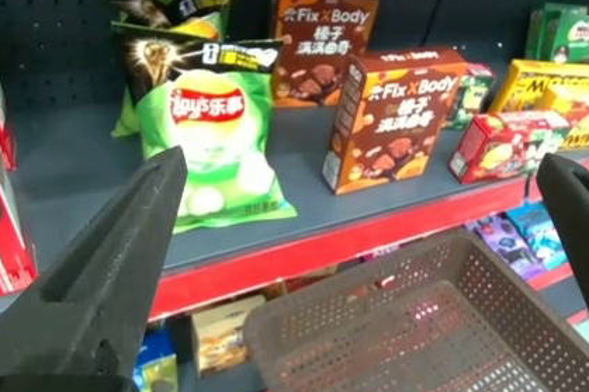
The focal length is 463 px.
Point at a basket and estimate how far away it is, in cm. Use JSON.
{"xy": [432, 333], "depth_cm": 62.5}
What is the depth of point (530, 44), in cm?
91.4
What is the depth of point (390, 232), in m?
0.58
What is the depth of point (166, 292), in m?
0.45
